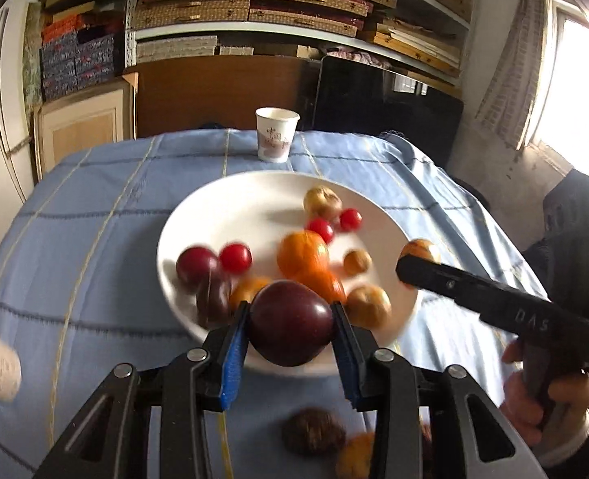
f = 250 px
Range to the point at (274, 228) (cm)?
28.7
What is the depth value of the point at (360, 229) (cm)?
30.1
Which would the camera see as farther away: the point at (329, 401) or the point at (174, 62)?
point at (174, 62)
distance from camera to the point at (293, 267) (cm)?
20.6
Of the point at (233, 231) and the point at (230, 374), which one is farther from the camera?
point at (233, 231)
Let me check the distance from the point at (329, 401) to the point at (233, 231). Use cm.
19.6
